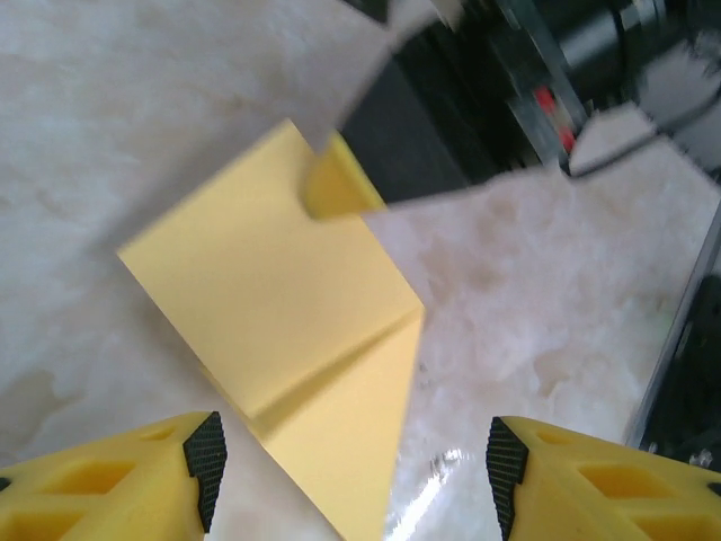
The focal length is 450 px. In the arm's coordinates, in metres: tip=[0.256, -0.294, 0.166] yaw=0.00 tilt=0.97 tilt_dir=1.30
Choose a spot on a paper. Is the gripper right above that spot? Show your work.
Paper: at (272, 283)
Spot straight below the gripper: (244, 467)
Error right in the image ≈ -0.007 m, after correcting for the viewing angle (in raw pixels, the point is right of the landing spot)
Error up in the image ≈ 0.072 m
Image right, in the arm's axes = (cos(yaw), sin(yaw)) = (cos(0.00), sin(0.00)) = (1.000, 0.000)
Image up, in the arm's axes = (-sin(yaw), cos(yaw)) = (0.000, 1.000)
Move = error right × image right + error up × image up = -0.007 × (1.000, 0.000) + 0.072 × (0.000, 1.000) = (-0.007, 0.072) m
Target = tip + move = (0.256, -0.294) + (-0.007, 0.072) = (0.249, -0.222) m
Distance to move = √((-0.007)² + 0.072²) = 0.072 m
Lined up (within 0.02 m)? 0.072 ≥ 0.02, so no
